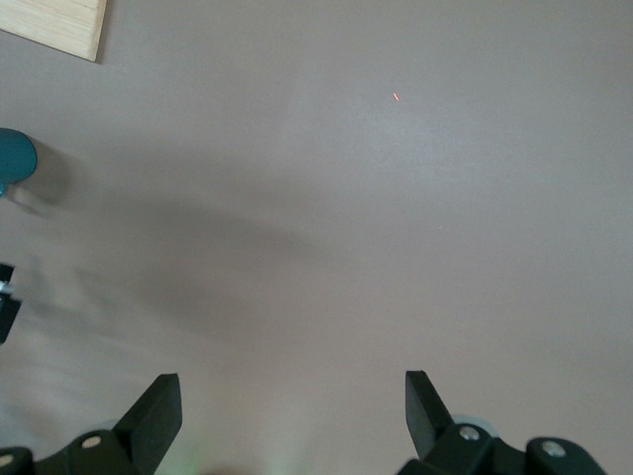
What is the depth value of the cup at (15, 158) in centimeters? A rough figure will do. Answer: 52 cm.
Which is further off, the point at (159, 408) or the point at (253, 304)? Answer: The point at (253, 304).
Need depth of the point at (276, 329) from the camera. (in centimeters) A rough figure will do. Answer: 60 cm.
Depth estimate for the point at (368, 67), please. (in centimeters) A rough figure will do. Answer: 51 cm.
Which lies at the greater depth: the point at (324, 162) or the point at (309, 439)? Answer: The point at (309, 439).
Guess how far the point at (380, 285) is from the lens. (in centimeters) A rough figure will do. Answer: 58 cm.
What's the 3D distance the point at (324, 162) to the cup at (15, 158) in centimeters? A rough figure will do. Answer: 43 cm.
